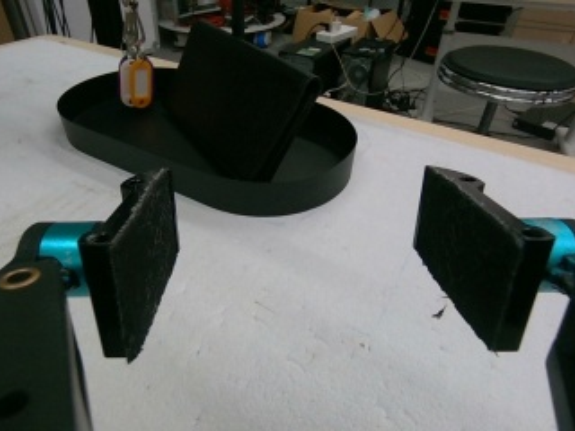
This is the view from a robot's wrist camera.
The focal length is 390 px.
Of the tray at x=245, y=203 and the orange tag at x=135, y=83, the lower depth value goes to the tray.
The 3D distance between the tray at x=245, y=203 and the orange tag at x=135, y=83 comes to 20.8 centimeters.
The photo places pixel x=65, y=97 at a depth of 37.1 centimeters.
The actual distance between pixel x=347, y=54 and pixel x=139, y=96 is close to 147.4 centimeters.
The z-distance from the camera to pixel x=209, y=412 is 17.0 centimeters.
